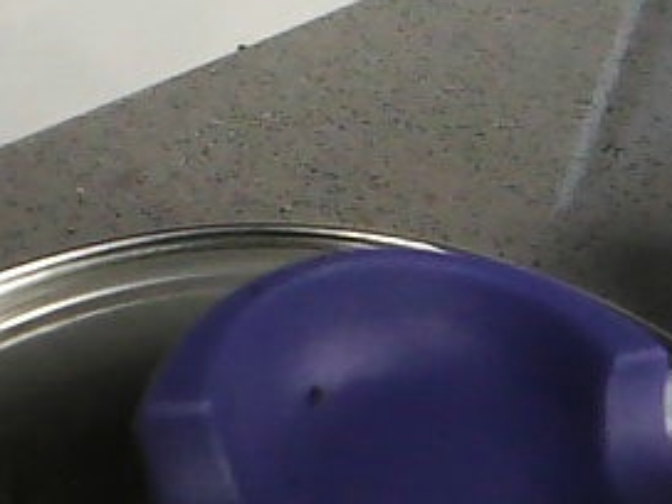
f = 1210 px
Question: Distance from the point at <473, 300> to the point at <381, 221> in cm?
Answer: 30.5 cm.

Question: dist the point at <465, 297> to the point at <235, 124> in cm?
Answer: 33.9 cm.

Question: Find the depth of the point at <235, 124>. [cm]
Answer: 46.6 cm.

